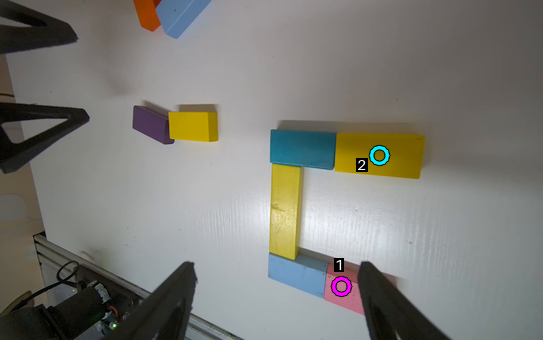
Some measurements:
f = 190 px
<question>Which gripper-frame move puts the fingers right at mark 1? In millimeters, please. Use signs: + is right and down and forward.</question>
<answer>[61, 80, 48]</answer>
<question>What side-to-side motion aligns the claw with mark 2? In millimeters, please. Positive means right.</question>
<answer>80</answer>
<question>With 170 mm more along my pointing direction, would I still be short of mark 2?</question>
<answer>No.</answer>
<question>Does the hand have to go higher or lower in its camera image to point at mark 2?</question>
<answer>up</answer>
